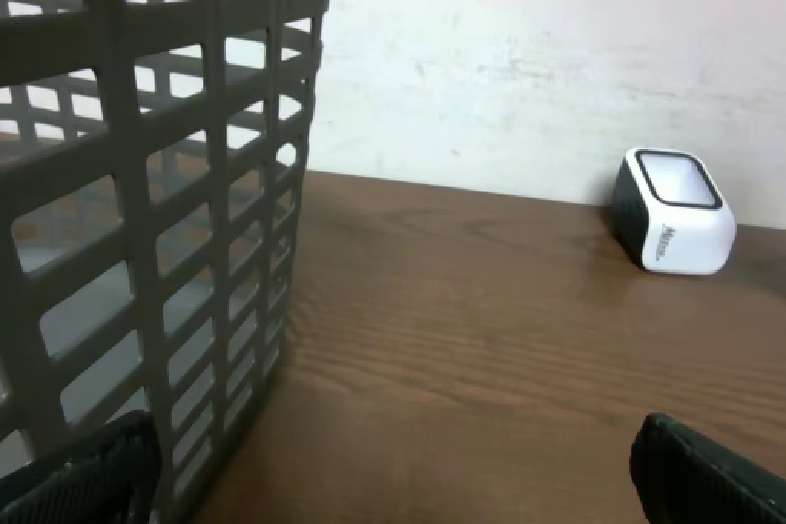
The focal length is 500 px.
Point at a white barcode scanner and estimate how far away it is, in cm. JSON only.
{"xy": [671, 211], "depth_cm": 45.5}
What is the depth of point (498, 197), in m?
0.608
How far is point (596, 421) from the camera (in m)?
0.323
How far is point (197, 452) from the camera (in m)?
0.221
